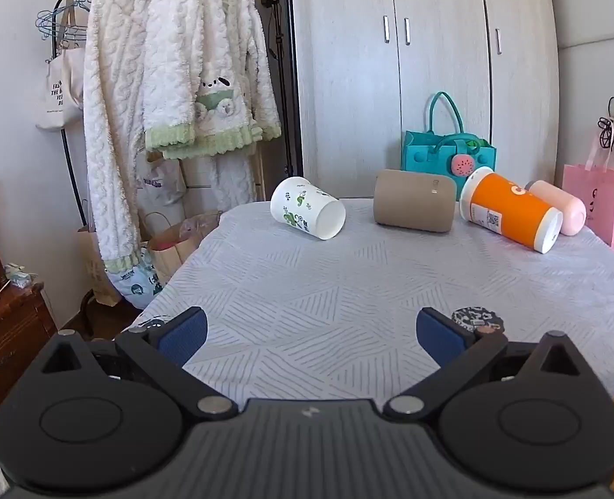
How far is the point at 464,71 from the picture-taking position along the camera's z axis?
0.919 metres

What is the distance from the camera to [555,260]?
1.063 ft

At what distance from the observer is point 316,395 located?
19.4 centimetres

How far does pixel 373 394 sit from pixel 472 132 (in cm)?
111.1

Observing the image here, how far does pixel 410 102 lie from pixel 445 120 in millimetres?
140

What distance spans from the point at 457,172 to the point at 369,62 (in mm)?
464

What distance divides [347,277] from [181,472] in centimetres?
29.3

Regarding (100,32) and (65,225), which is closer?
(100,32)

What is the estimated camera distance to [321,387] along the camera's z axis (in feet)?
0.659

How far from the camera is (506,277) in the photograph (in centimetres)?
30.1

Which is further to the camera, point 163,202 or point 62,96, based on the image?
point 163,202

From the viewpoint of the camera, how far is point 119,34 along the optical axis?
664 mm

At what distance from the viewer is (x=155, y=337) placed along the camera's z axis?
0.333 feet

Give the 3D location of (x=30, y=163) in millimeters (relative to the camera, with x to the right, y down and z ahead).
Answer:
(-1087, -319, 905)

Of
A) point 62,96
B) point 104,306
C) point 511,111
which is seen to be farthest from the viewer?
point 104,306

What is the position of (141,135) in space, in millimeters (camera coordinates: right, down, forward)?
(-488, -330, 829)

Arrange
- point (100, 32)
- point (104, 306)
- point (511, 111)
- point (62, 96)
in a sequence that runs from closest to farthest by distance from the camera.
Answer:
point (100, 32) < point (62, 96) < point (511, 111) < point (104, 306)

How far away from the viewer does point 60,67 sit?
2.608 ft

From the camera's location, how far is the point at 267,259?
0.373 m

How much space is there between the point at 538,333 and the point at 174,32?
81.2 cm

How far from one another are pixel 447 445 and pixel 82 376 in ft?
0.261

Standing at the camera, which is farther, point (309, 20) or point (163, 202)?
point (163, 202)

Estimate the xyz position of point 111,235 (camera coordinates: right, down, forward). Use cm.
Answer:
(-55.2, -3.5, 80.8)
